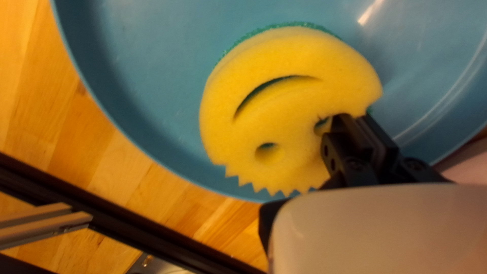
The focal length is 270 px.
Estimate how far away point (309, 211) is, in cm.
7.3
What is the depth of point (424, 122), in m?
0.181
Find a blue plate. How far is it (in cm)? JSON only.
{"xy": [146, 45], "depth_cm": 16.5}
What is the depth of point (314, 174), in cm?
16.8
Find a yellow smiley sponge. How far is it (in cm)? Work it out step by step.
Pixel: (291, 78)
Edges: (237, 175), (328, 33)
Size in the image = √((328 − 237)² + (175 − 33)²) = 169 px
Physical size ≈ 9.4 cm
Distance from the camera = focal length × physical size / size in the image = 270 × 9.4 / 169 = 15.0 cm
